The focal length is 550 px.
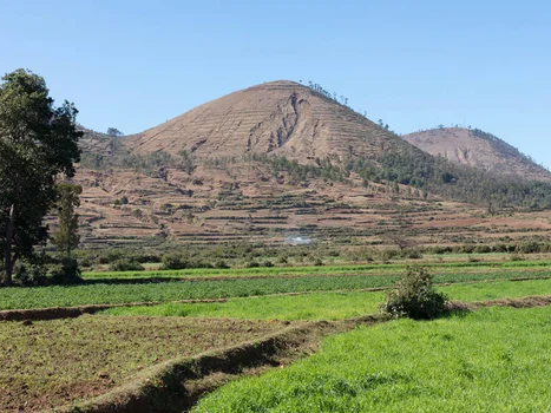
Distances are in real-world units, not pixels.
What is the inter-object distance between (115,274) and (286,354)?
45558mm

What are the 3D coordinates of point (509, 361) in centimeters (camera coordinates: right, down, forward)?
(636, 423, 1467)

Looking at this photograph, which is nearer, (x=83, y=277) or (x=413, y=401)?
(x=413, y=401)

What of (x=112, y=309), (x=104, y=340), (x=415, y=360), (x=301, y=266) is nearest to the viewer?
(x=415, y=360)

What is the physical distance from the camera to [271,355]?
1742cm

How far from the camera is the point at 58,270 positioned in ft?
164

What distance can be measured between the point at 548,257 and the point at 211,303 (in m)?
62.4

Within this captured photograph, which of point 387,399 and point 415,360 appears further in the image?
point 415,360

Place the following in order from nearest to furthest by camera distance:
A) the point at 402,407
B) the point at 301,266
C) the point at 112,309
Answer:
1. the point at 402,407
2. the point at 112,309
3. the point at 301,266

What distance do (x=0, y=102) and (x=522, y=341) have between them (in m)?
43.9

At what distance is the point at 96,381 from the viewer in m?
13.2

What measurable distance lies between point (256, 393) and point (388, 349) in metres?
6.04

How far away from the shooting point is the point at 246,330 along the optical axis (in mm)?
21534

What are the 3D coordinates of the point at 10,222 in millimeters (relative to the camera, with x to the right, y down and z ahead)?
(-21125, 1275, 44862)

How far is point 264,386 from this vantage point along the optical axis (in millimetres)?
12769

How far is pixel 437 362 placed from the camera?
14.7 meters

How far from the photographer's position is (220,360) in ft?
50.7

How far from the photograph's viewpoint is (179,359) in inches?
573

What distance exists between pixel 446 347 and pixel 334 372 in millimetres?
5063

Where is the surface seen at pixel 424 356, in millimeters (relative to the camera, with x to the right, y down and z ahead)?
(4273, 4325, 15591)

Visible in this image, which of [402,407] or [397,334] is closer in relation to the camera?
[402,407]

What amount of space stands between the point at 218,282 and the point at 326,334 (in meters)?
23.4

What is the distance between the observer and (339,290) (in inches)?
1611
